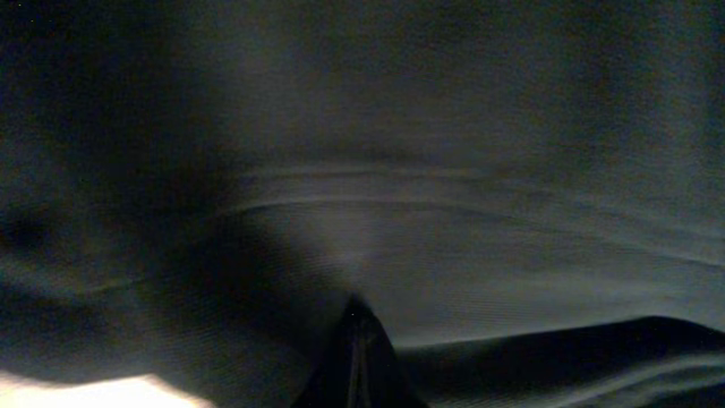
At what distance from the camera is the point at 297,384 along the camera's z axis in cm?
10.8

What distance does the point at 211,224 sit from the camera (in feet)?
0.266

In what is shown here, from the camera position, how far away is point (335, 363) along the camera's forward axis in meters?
0.068

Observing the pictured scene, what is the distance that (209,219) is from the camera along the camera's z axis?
0.080 m

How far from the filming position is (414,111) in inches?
2.89

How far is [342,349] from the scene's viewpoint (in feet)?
0.241
